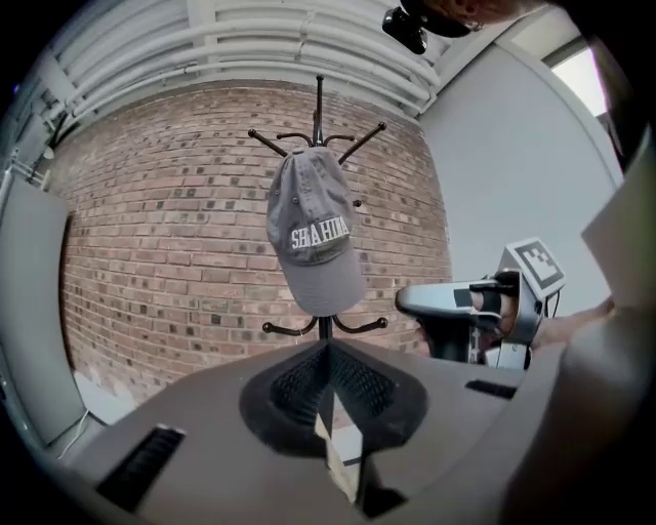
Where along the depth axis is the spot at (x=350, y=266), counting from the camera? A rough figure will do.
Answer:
9 inches.
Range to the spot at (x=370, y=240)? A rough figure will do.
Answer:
29 inches.
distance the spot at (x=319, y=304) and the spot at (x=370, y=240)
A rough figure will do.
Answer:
23 inches.
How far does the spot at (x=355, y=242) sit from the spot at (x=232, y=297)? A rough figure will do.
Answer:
23 inches.
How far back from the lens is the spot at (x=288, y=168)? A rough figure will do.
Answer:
7 inches.
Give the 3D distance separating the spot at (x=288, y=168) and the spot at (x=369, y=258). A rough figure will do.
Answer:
24 inches.
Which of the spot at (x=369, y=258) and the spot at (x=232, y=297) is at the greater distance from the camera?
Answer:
The spot at (x=369, y=258).
